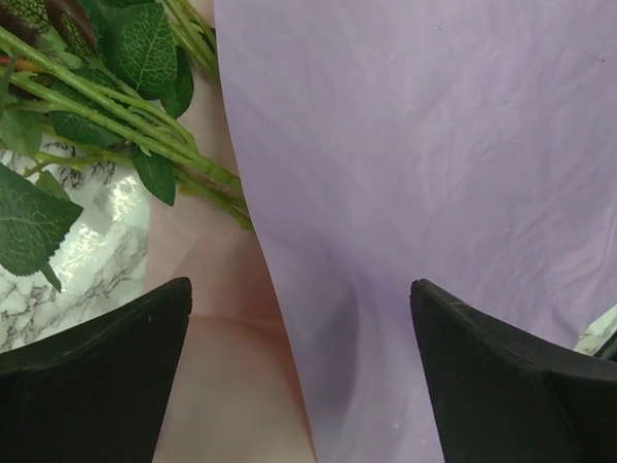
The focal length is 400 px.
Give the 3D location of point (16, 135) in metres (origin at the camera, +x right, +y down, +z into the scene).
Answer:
(-0.112, -0.037, 0.155)

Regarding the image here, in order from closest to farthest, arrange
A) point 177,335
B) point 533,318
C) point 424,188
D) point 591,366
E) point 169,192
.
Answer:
point 591,366 < point 177,335 < point 169,192 < point 424,188 < point 533,318

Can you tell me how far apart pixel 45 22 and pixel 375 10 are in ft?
0.485

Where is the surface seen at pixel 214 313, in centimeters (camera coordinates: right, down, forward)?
(-5.4, 4.7, 23.0)

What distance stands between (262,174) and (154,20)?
0.266ft

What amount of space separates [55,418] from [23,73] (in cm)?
13.0

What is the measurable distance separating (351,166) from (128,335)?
155 millimetres

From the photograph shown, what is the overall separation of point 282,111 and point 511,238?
0.570 ft

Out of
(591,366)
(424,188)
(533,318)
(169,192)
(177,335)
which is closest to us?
(591,366)

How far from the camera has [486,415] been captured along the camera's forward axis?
84mm

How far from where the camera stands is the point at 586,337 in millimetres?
313

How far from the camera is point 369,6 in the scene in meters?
0.205

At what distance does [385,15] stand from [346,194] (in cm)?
9.5

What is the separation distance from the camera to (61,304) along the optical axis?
209mm

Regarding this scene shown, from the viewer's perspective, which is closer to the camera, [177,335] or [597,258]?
[177,335]

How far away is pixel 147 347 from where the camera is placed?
113 millimetres

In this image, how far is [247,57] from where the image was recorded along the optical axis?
0.197 m

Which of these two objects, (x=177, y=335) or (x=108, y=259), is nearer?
(x=177, y=335)

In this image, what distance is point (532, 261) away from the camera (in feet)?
0.908

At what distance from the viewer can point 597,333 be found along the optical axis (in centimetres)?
31.5

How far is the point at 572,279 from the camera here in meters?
0.291

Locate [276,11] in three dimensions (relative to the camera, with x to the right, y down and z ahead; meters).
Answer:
(-0.016, -0.106, 0.195)

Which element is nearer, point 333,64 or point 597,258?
point 333,64
